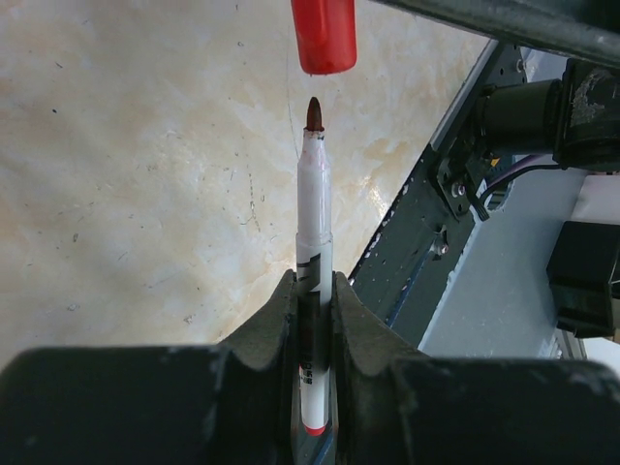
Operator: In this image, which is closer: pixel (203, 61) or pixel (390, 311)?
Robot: Pixel (203, 61) is nearer.
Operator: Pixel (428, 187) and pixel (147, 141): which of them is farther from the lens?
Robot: Pixel (428, 187) sits farther back.
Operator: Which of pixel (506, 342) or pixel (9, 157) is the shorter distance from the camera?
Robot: It's pixel (9, 157).
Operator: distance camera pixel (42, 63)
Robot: I'd estimate 13.5 centimetres.
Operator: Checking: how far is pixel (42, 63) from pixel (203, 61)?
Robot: Estimated: 6.4 centimetres.
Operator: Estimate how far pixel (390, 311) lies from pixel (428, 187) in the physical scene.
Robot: 10.9 centimetres
